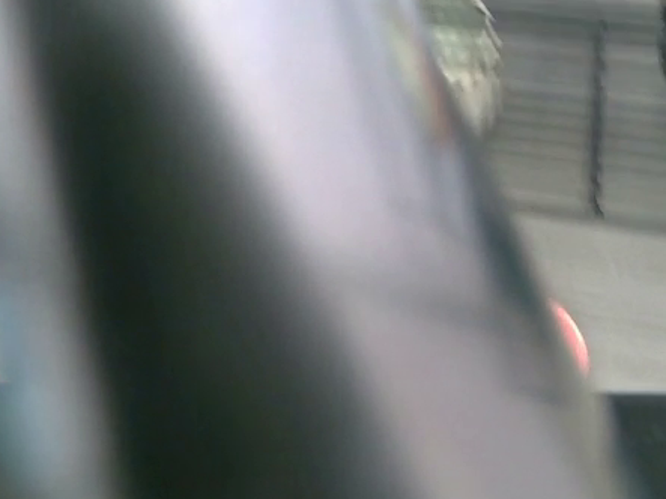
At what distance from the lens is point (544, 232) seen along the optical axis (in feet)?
1.274

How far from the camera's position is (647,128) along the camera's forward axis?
41.2cm

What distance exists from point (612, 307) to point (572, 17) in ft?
0.825

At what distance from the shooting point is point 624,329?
35.3cm

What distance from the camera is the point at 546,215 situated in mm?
393

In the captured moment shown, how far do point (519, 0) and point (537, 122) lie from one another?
0.424 ft

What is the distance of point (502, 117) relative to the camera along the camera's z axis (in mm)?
430

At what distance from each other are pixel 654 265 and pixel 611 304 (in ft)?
0.138

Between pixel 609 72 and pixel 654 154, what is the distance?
78mm

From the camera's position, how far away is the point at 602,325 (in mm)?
357

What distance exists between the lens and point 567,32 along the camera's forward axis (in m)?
0.460

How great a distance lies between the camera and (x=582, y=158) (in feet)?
1.338

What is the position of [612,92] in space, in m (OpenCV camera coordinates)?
(0.211, -0.119, 0.428)

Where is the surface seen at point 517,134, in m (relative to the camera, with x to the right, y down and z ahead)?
(0.136, -0.084, 0.422)

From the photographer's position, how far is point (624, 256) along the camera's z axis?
37.4 cm

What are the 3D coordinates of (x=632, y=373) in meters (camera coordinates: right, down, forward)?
(0.179, 0.074, 0.342)

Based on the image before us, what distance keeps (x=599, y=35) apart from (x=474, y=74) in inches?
7.22
